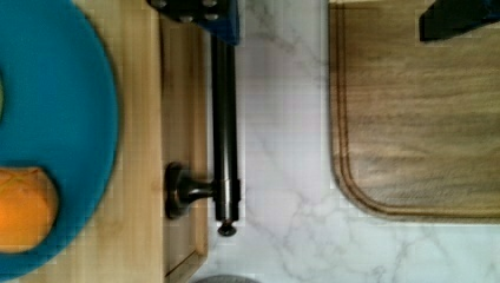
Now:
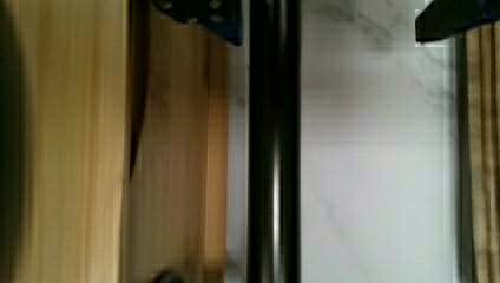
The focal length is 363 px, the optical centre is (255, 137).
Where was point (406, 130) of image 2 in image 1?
[302, 99]
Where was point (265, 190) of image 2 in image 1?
[219, 121]
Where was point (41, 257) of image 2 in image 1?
[128, 141]
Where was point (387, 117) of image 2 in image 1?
[292, 93]
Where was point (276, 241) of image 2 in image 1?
[224, 142]
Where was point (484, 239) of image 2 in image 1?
[337, 154]
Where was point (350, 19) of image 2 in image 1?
[272, 38]
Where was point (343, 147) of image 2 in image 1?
[269, 110]
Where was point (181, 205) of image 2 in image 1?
[180, 136]
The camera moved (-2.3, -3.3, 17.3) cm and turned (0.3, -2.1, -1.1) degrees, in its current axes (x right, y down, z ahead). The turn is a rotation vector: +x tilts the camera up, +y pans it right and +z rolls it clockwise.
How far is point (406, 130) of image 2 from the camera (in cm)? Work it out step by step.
Same point in image 1: (302, 99)
Lens distortion: small
Without the rotation = (302, 99) rotated by (-0.3, 2.1, 1.1) degrees = (316, 102)
Parallax in x = 316 - 406 = -90 px
Pixels from centre = 316 - 255 = 61 px
Depth = (focal length · move right - pixels from centre · move ahead) / parallax = (363 · (-2.3) - 61 · 17.3) / (-90) = (-834.9 - 1055.3) / (-90) = -1890.2 / (-90) = 21.0 cm
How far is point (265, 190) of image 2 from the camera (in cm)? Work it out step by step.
Same point in image 1: (219, 121)
Lens distortion: small
Without the rotation = (219, 121) rotated by (-0.3, 2.1, 1.1) degrees = (233, 122)
Parallax in y = 122 - 190 = -68 px
Pixels from centre = 122 - 137 = -15 px
Depth = (focal length · move down - pixels from centre · move ahead) / parallax = (363 · (-3.3) - (-15) · 17.3) / (-68) = (-1197.9 - (-259.5)) / (-68) = -938.4 / (-68) = 13.8 cm
